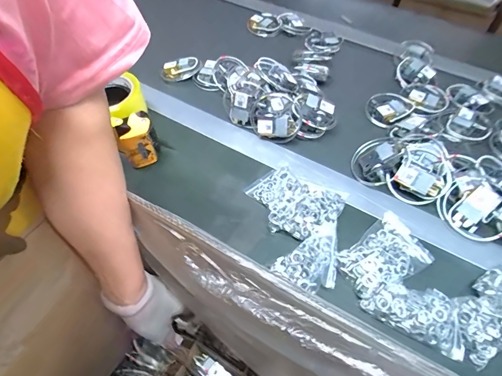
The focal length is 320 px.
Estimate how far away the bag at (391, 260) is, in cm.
40.2
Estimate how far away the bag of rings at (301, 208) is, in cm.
44.5
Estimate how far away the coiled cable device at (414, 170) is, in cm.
47.6
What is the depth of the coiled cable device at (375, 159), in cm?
48.4
